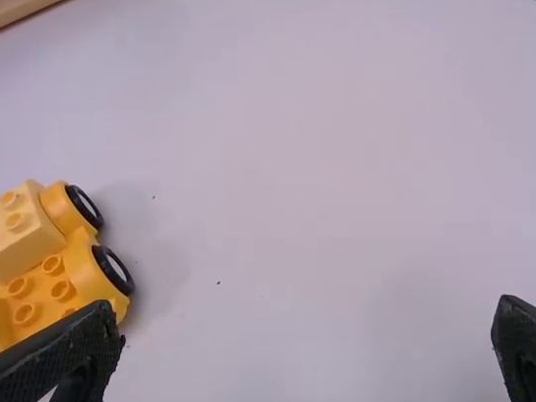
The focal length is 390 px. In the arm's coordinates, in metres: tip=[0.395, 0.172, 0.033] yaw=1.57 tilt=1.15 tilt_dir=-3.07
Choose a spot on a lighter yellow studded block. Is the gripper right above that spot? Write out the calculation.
Lighter yellow studded block: at (11, 227)
Going straight down, the gripper lands at: (334, 381)
Gap right in the picture ≈ -0.135 m
Gap up in the picture ≈ 0.056 m
Picture right, in the arm's axes = (cos(yaw), sin(yaw)) = (cos(1.57), sin(1.57)) = (0.001, 1.000)
Picture up, in the arm's axes = (-sin(yaw), cos(yaw)) = (-1.000, 0.001)
Move = gap right × picture right + gap up × picture up = -0.135 × (0.001, 1.000) + 0.056 × (-1.000, 0.001) = (-0.056, -0.135) m
Goal = tip + move = (0.395, 0.172) + (-0.056, -0.135) = (0.339, 0.037) m
Length of the move = √((-0.056)² + (-0.135)²) = 0.146 m
Lined up (within 0.02 m)? 0.146 ≥ 0.02, so no
